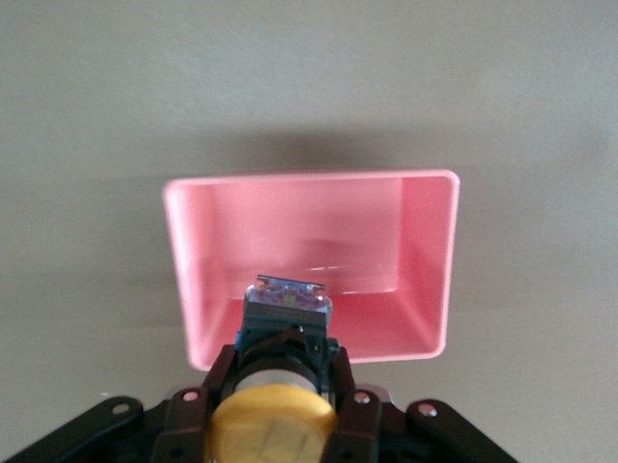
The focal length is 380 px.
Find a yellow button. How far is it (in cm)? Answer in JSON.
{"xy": [268, 423], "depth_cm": 9.5}
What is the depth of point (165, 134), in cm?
23.7
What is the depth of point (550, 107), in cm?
24.7
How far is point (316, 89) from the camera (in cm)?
23.5
